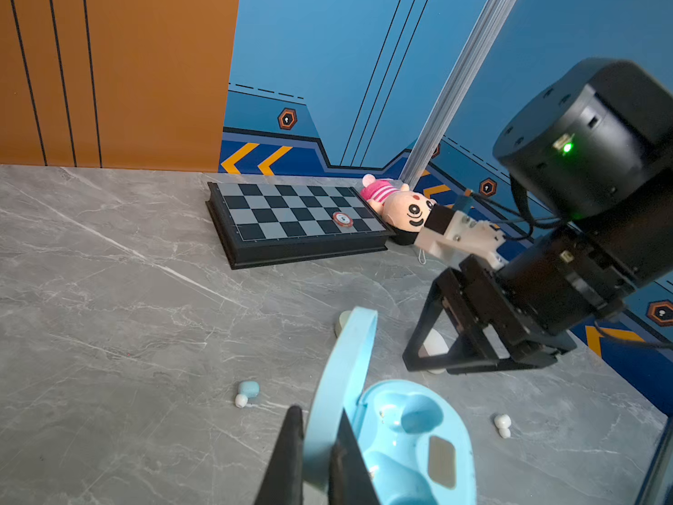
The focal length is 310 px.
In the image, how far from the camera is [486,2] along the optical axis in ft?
2.414

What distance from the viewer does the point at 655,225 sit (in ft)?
0.611

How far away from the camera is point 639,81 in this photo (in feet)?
0.528

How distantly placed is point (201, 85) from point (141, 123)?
0.397ft

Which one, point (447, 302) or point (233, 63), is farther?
point (233, 63)

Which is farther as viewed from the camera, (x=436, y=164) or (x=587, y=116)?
(x=436, y=164)

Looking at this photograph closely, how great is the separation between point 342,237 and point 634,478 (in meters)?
0.492

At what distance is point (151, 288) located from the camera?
35.8 centimetres

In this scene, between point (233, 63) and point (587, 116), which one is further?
point (233, 63)

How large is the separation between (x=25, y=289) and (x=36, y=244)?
0.220 feet

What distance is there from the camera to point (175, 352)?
31.7 cm

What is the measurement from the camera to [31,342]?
0.886 ft

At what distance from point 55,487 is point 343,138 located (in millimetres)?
731

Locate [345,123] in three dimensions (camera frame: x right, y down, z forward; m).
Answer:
(0.019, -0.292, 0.738)

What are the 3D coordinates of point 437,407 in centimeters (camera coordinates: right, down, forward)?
(3.7, 5.3, 11.6)

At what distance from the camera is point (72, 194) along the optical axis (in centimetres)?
41.6

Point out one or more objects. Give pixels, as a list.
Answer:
- open blue case (415, 434)

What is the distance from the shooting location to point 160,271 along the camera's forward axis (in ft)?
1.251
